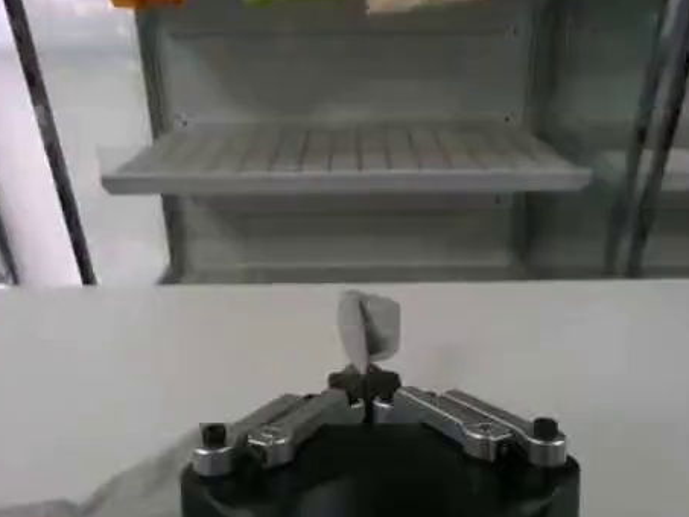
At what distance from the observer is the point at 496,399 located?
0.961ft

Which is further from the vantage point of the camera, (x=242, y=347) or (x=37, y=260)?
(x=37, y=260)

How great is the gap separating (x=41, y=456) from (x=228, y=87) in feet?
3.62

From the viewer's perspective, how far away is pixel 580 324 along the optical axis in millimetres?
362

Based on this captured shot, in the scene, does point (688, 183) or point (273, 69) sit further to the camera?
point (273, 69)

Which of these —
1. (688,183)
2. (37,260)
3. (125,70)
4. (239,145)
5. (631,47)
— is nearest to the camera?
(631,47)

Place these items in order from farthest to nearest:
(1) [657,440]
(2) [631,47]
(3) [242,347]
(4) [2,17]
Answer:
(4) [2,17]
(2) [631,47]
(3) [242,347]
(1) [657,440]

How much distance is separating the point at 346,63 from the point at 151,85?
1.538ft

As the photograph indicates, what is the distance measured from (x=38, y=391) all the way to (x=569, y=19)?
1192mm

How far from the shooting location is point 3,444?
268mm

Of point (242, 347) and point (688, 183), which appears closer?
point (242, 347)

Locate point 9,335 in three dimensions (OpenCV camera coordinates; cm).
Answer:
(-24.2, 5.6, 36.3)

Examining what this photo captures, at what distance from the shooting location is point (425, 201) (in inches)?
51.13

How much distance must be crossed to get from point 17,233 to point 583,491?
6.146 ft

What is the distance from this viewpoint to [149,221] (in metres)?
1.36

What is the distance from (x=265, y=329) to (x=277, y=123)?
980mm

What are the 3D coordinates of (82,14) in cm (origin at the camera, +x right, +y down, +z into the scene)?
(-63.3, -58.9, 123.3)

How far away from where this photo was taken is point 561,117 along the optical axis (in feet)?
3.62

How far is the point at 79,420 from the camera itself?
0.929ft

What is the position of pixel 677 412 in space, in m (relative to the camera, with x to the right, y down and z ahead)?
(0.190, 0.088, 0.280)

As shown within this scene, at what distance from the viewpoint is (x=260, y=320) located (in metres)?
0.38

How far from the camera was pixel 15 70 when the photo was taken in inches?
57.14

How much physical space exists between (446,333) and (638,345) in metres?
0.13
